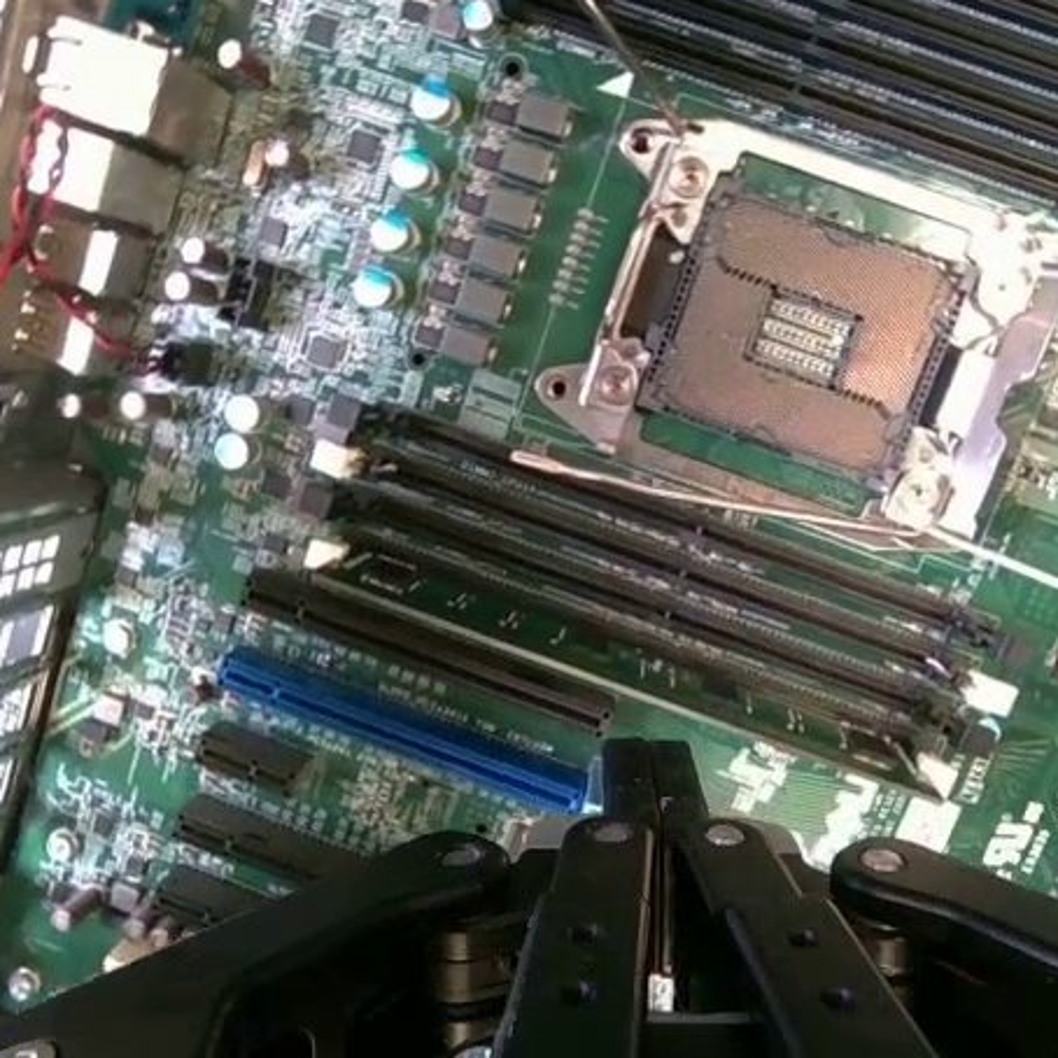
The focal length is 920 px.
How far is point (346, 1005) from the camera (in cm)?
9.0
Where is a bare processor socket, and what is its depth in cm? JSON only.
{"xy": [812, 325], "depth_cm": 20.0}
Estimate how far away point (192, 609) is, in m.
0.22
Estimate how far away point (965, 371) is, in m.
0.19
